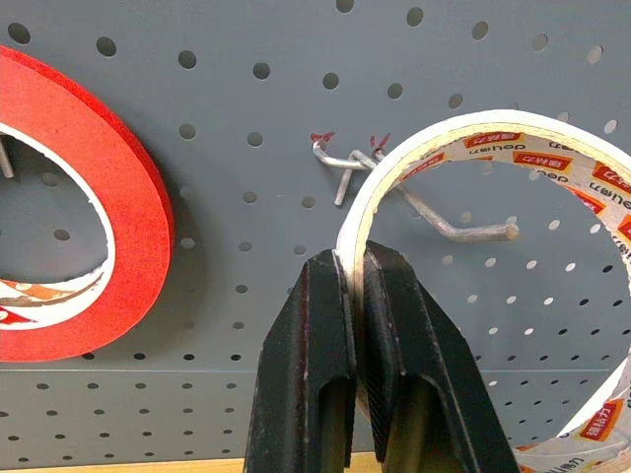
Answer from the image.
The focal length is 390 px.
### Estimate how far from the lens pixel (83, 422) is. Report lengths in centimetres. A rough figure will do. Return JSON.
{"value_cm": 22}

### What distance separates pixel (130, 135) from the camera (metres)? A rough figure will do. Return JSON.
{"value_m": 0.12}

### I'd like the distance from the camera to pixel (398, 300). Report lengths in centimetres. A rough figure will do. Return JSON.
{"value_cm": 7}

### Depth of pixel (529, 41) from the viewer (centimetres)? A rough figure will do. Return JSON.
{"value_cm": 13}

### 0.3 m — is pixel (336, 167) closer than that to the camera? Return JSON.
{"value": true}

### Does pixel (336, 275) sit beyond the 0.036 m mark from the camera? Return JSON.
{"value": true}

